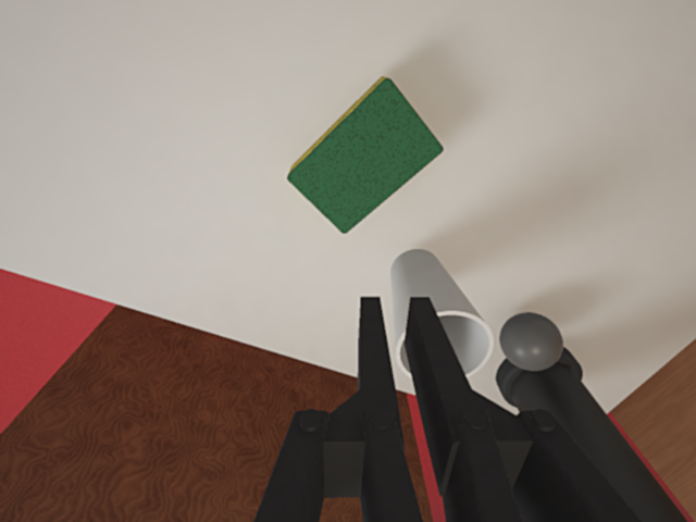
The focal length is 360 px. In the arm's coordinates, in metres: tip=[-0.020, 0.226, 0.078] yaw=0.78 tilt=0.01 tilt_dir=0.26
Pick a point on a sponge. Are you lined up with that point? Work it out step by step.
Sponge: pixel (364, 157)
Going straight down, the gripper lands at: (363, 181)
Error right in the image ≈ 0.001 m
Error up in the image ≈ 0.019 m
Image right, in the arm's axes = (cos(yaw), sin(yaw)) = (cos(0.78), sin(0.78)) = (0.711, 0.703)
Image up, in the arm's axes = (-sin(yaw), cos(yaw)) = (-0.703, 0.711)
Move = error right × image right + error up × image up = 0.001 × (0.711, 0.703) + 0.019 × (-0.703, 0.711) = (-0.013, 0.014) m
Goal = tip + move = (-0.020, 0.226) + (-0.013, 0.014) = (-0.033, 0.240) m
Distance to move = √((-0.013)² + 0.014²) = 0.019 m
Lined up (within 0.02 m)? 0.019 < 0.02, so yes
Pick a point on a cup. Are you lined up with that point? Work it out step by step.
Cup: pixel (447, 299)
Going straight down, the gripper lands at: (363, 181)
Error right in the image ≈ 0.058 m
Error up in the image ≈ -0.064 m
Image right, in the arm's axes = (cos(yaw), sin(yaw)) = (cos(0.78), sin(0.78)) = (0.711, 0.703)
Image up, in the arm's axes = (-sin(yaw), cos(yaw)) = (-0.703, 0.711)
Move = error right × image right + error up × image up = 0.058 × (0.711, 0.703) + (-0.064) × (-0.703, 0.711) = (0.086, -0.005) m
Goal = tip + move = (-0.020, 0.226) + (0.086, -0.005) = (0.066, 0.221) m
Distance to move = √(0.086² + (-0.005)²) = 0.086 m
Lined up (within 0.02 m)? 0.086 ≥ 0.02, so no
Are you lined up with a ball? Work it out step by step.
Ball: pixel (531, 342)
Going straight down, the gripper lands at: (363, 181)
Error right in the image ≈ 0.161 m
Error up in the image ≈ -0.144 m
Image right, in the arm's axes = (cos(yaw), sin(yaw)) = (cos(0.78), sin(0.78)) = (0.711, 0.703)
Image up, in the arm's axes = (-sin(yaw), cos(yaw)) = (-0.703, 0.711)
Move = error right × image right + error up × image up = 0.161 × (0.711, 0.703) + (-0.144) × (-0.703, 0.711) = (0.216, 0.011) m
Goal = tip + move = (-0.020, 0.226) + (0.216, 0.011) = (0.196, 0.237) m
Distance to move = √(0.216² + 0.011²) = 0.216 m
Lined up (within 0.02 m)? 0.216 ≥ 0.02, so no
